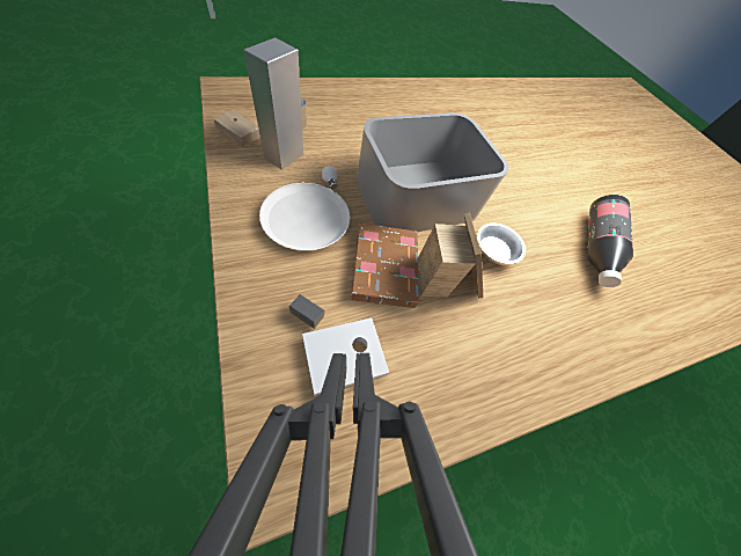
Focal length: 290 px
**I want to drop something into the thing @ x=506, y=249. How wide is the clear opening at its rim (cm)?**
roughly 7.8 cm

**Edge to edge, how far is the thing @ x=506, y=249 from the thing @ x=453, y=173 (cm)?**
roughly 3.0 cm

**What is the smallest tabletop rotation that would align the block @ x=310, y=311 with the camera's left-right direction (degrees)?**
roughly 32°

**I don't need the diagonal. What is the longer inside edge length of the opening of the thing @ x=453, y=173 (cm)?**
roughly 20.3 cm

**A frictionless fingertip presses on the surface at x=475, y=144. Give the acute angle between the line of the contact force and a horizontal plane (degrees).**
roughly 0°

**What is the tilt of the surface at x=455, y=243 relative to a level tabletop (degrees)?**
roughly 0°

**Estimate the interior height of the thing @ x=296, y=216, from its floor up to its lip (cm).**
roughly 1.1 cm

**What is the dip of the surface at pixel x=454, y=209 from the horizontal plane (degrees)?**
roughly 90°

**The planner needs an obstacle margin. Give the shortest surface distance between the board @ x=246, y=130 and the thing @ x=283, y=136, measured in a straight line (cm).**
roughly 5.2 cm

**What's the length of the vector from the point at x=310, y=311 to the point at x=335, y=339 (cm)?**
roughly 5.1 cm

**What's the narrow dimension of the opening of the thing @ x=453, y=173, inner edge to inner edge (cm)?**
roughly 15.6 cm

